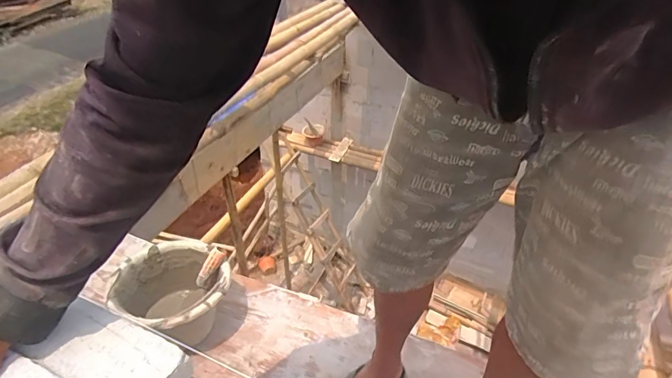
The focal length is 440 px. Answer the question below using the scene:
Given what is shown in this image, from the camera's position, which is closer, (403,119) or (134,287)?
(403,119)

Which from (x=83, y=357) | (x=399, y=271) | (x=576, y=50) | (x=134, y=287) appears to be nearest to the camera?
(x=576, y=50)

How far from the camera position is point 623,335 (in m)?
0.504

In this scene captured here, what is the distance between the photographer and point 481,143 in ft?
1.694

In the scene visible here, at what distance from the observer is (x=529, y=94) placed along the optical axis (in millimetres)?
240

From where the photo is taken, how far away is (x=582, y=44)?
197mm

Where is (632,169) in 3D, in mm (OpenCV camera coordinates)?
(288, -19, 424)

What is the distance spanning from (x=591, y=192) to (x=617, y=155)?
4.8 centimetres

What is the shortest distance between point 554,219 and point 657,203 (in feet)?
0.329

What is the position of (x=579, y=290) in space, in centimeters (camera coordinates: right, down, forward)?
(27.1, 11.2, 48.5)

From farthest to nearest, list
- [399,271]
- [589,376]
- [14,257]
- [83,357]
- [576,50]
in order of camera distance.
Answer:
1. [399,271]
2. [589,376]
3. [83,357]
4. [14,257]
5. [576,50]

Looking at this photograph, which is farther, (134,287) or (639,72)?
(134,287)

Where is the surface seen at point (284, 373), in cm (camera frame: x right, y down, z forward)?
(-11.2, 40.4, 95.9)

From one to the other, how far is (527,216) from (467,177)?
0.109 meters

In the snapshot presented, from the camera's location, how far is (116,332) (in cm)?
42.9

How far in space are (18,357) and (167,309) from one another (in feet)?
2.269

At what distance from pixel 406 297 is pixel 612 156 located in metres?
0.429

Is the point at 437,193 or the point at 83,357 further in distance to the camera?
the point at 437,193

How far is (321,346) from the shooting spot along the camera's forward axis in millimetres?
1013

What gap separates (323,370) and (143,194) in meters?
0.732

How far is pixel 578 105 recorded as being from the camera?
0.235 m

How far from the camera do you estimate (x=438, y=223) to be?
585mm

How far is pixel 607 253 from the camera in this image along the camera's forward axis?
18.17 inches
